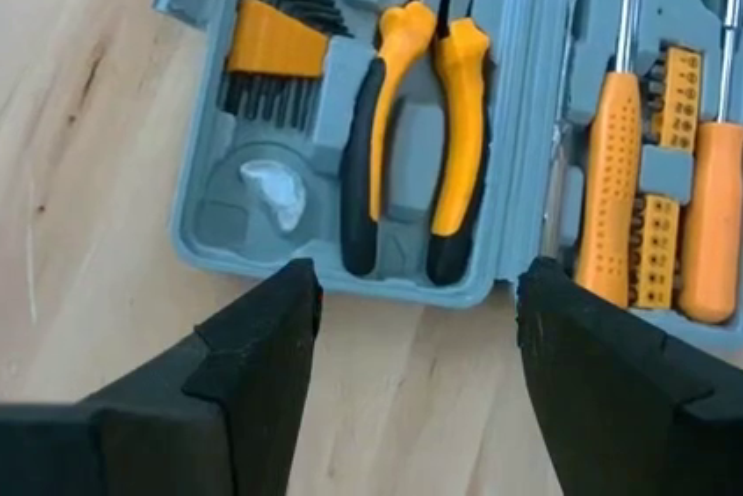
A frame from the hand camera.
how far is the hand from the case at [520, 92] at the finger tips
Around 148 millimeters.
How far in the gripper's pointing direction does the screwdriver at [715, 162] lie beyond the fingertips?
Around 150 millimeters.
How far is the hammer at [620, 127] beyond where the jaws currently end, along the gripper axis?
Around 143 millimeters.
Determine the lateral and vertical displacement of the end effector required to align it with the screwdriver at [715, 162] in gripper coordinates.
Right 150 millimeters, then down 24 millimeters.
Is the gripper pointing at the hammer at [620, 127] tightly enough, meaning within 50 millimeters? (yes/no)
No.
